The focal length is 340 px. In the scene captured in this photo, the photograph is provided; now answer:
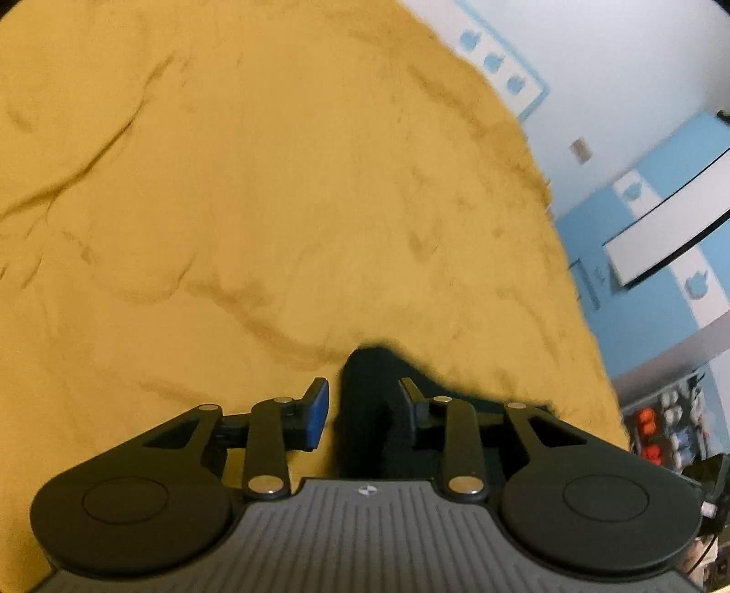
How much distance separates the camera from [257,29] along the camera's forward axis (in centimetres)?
38.6

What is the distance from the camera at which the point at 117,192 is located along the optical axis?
0.461ft

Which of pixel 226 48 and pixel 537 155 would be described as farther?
pixel 537 155

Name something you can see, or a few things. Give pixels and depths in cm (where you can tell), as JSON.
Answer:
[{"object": "yellow bedspread", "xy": [273, 204], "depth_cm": 21.6}, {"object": "black pants", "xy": [365, 410]}]

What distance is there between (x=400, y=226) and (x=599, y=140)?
5.991 ft

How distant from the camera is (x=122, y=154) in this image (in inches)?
6.06

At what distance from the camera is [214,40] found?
29.4 cm

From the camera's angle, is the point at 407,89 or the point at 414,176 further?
the point at 407,89

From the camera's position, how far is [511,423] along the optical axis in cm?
8.2

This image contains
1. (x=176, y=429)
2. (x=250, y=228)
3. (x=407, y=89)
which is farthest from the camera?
(x=407, y=89)

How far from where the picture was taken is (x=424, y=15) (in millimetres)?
1105

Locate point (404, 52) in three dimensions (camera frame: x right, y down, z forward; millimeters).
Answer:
(143, -794, 874)

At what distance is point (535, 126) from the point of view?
141.0 centimetres

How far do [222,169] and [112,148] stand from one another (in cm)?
7.7

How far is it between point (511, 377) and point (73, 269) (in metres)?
0.330

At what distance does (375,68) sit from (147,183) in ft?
2.277

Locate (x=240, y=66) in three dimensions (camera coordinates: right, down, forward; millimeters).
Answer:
(-130, -256, 292)

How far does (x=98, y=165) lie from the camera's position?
13.9 cm
